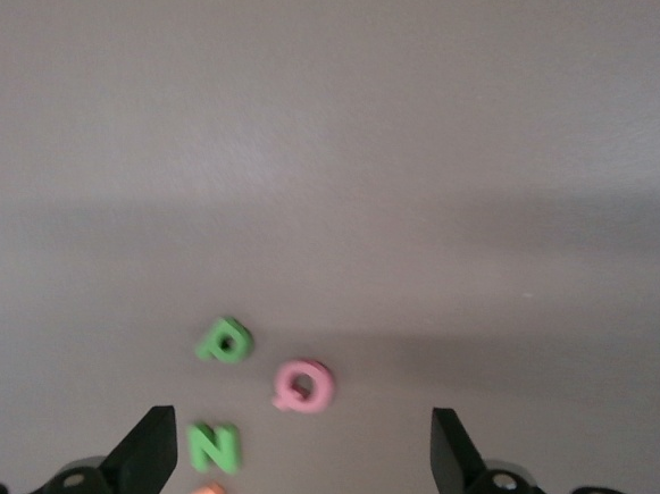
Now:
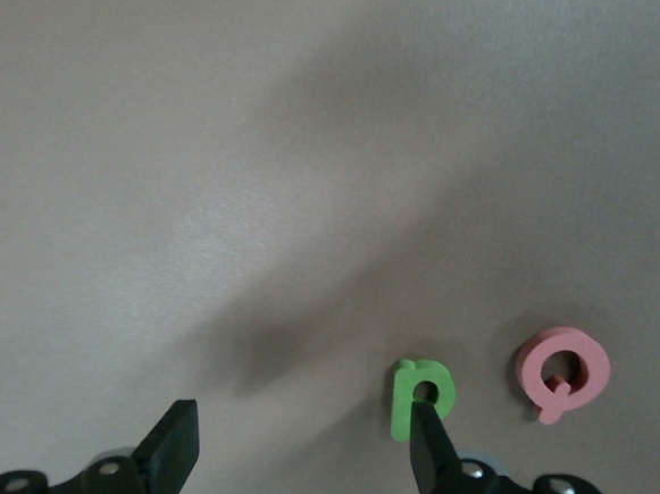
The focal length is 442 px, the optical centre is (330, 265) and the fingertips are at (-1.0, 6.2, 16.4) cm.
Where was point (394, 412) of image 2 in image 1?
[204, 340]
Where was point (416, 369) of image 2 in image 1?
[229, 326]
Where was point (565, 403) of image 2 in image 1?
[291, 403]
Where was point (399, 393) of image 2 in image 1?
[212, 331]
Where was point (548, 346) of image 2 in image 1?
[302, 367]
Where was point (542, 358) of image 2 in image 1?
[297, 371]
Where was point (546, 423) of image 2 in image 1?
[275, 406]
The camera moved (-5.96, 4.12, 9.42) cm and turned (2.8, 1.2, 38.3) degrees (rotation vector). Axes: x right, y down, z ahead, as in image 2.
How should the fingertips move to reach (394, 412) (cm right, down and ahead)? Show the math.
Match in image 1: (204, 340)
Lens distortion: small
With the camera's turn undone = (204, 340) rotated by (-2.8, -1.2, -38.3) degrees = (275, 428)
Shift in x = 275 - 394 = -119 px
Pixels from centre = 275 - 330 = -55 px
Depth = (focal length * move right - pixels from centre * move ahead) / shift = (442 * (-5.96) - (-55) * 9.42) / (-119) = (-2634.32 - (-518.1)) / (-119) = -2116.22 / (-119) = 17.8 cm
Right of the camera = (x - centre x) * depth / focal length = (394 - 330) * 17.8 / 442 = 2.6 cm
Down from the camera = (y - centre y) * depth / focal length = (412 - 265) * 17.8 / 442 = 5.9 cm
From the fingertips = (right, down, depth) - fingertips = (2.6, 5.9, 17.8) - (-1.0, 6.2, 16.4) = (3.6, -0.3, 1.4) cm
Between the fingers? maybe
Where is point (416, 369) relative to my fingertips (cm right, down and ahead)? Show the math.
Match in image 1: (229, 326)
Lens distortion: small
With the camera's turn undone = (229, 326) rotated by (-2.8, -1.2, -38.3) degrees = (286, 400)
Shift in x = 286 - 416 = -130 px
Pixels from centre = 286 - 330 = -44 px
Depth = (focal length * move right - pixels from centre * move ahead) / shift = (442 * (-5.96) - (-44) * 9.42) / (-130) = (-2634.32 - (-414.48)) / (-130) = -2219.84 / (-130) = 17.1 cm
Right of the camera = (x - centre x) * depth / focal length = (416 - 330) * 17.1 / 442 = 3.3 cm
Down from the camera = (y - centre y) * depth / focal length = (369 - 265) * 17.1 / 442 = 4.0 cm
From the fingertips = (right, down, depth) - fingertips = (3.3, 4.0, 17.1) - (-1.0, 6.2, 16.4) = (4.3, -2.2, 0.7) cm
Between the fingers? no
